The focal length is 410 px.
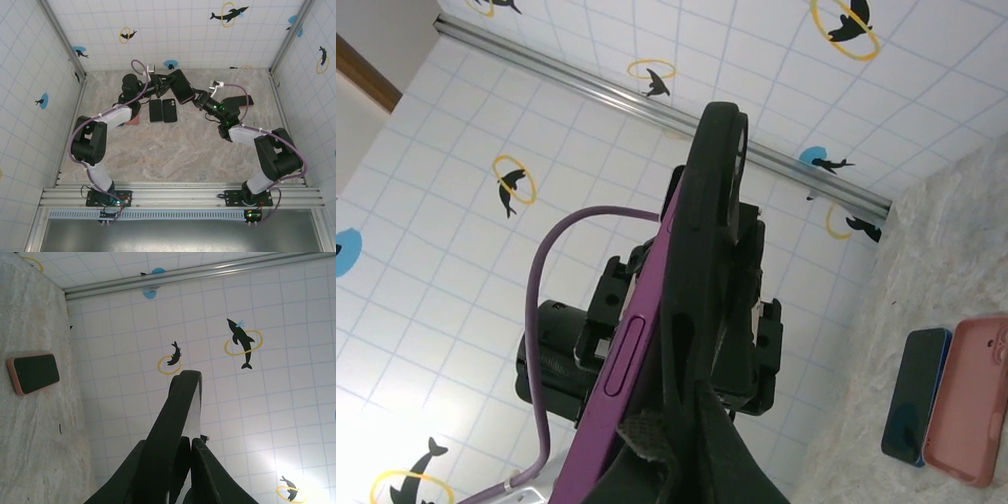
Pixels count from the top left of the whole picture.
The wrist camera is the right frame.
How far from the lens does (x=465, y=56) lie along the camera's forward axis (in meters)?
0.819

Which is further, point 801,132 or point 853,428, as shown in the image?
point 801,132

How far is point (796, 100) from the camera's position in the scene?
24.84 inches

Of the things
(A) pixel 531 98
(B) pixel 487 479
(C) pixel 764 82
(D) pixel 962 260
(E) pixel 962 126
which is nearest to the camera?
(D) pixel 962 260

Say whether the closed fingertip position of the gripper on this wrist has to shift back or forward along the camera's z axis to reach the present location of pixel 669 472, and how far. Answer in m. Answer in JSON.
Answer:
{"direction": "back", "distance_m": 0.033}

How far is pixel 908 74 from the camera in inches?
19.63

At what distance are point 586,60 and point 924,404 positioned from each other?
2.462ft

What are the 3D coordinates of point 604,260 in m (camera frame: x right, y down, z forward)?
(-0.133, 0.013, 0.765)

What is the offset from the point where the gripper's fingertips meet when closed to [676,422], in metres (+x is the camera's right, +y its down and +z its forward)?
(-0.002, -0.004, -0.022)

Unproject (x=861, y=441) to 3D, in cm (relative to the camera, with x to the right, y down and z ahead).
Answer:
(23.6, 24.1, 51.9)

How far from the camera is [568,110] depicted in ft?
2.669

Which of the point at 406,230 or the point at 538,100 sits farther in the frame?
the point at 538,100

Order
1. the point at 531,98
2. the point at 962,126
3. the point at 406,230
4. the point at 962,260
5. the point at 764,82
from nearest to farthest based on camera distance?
the point at 962,260 < the point at 962,126 < the point at 764,82 < the point at 406,230 < the point at 531,98

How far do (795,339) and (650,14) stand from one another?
0.587m

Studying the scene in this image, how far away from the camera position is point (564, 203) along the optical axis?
780mm

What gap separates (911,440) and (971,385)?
3.46 inches

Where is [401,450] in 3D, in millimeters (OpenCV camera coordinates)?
(-464, 333, 686)

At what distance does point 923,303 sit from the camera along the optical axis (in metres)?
0.516

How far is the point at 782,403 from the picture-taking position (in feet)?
2.403

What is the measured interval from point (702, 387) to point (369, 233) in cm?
87.8

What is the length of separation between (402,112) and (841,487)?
97.7 centimetres

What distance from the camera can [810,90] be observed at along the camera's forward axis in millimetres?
599

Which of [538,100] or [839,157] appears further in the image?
[538,100]

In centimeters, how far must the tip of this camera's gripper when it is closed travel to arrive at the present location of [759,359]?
12.3

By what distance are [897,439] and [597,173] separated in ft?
2.087

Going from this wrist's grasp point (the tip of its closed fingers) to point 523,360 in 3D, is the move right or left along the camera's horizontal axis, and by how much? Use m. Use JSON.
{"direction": "left", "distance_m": 0.103}

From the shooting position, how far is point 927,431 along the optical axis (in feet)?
1.318
